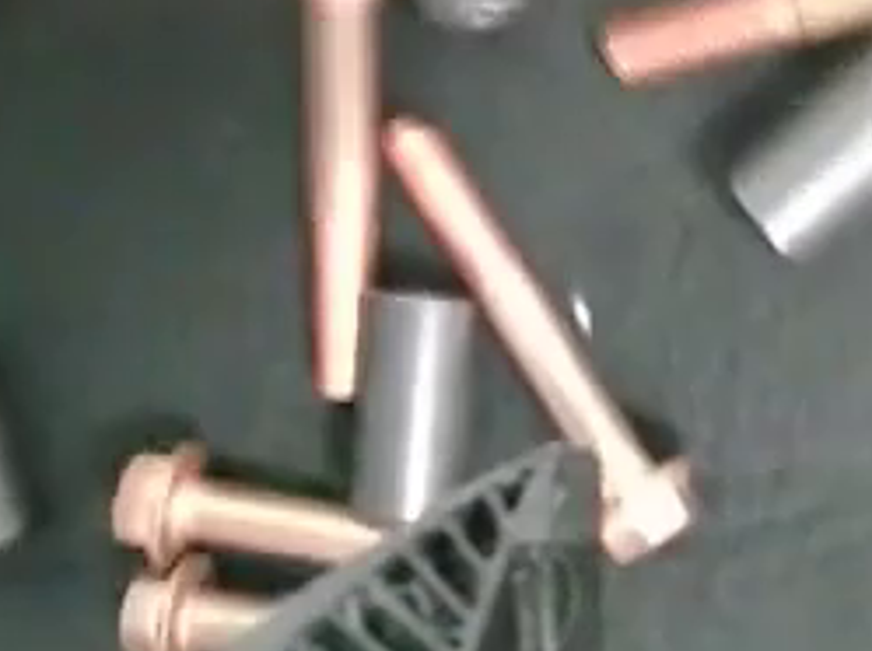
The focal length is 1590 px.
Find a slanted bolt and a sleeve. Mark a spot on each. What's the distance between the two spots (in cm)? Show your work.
Slanted bolt: at (516, 313), depth ≈ 25.6 cm
Sleeve: at (411, 397), depth ≈ 25.3 cm
Difference across the image ≈ 2.1 cm
Depth difference = 25.6 - 25.3 = 0.3 cm
Total distance = √(difference across the image² + depth difference²) = √(2.1² + 0.3²) = 2.1 cm
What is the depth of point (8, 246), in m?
0.291
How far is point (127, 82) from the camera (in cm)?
28.6
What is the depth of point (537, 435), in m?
0.264
